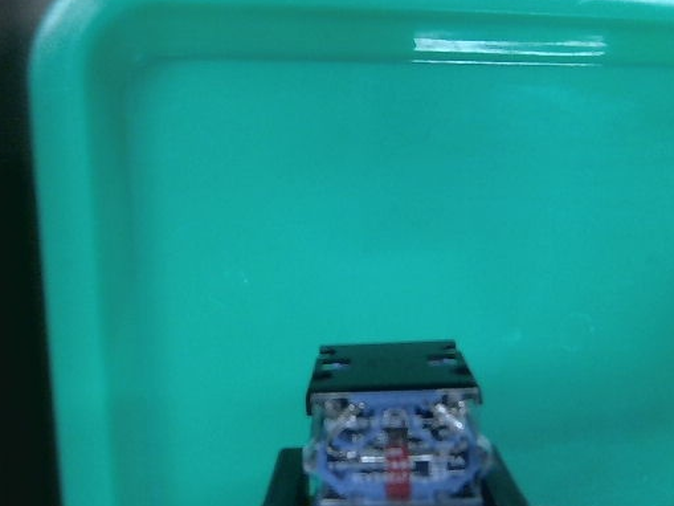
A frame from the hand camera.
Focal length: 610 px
Operator: How far away does the surface at (262, 356) sit from the point where this was shot? Round it.
Robot: 0.22 m.
Operator: Quick one: depth of the surface at (229, 347)? Round it.
Robot: 0.21 m.
Operator: distance camera the surface at (616, 171)
Round it.
Robot: 0.24 m.
Operator: Which of the surface at (182, 294) and the surface at (662, 146) is the camera farther from?
Robot: The surface at (662, 146).
